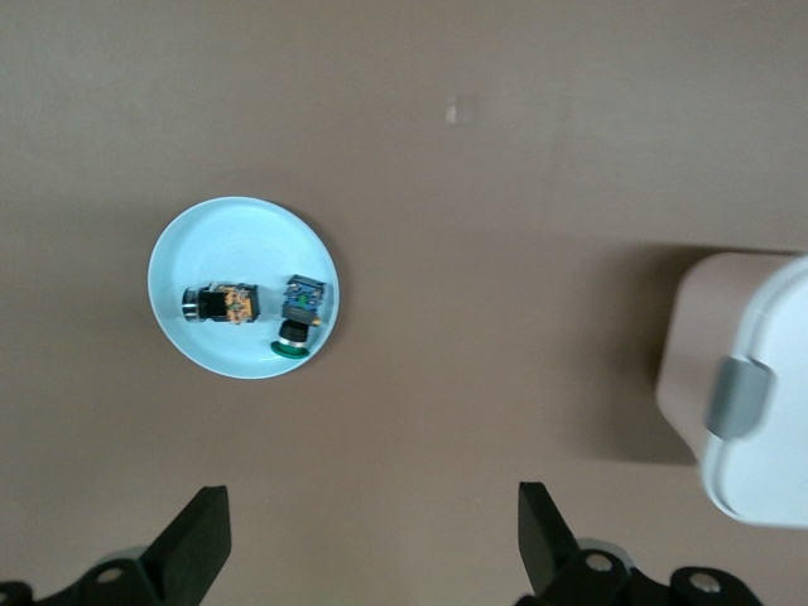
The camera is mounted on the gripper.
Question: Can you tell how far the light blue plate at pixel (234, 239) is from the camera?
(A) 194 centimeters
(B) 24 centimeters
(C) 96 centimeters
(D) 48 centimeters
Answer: D

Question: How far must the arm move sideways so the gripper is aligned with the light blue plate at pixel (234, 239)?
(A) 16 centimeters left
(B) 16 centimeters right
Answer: A

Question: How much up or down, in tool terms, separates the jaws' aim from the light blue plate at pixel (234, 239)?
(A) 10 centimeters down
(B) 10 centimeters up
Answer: B

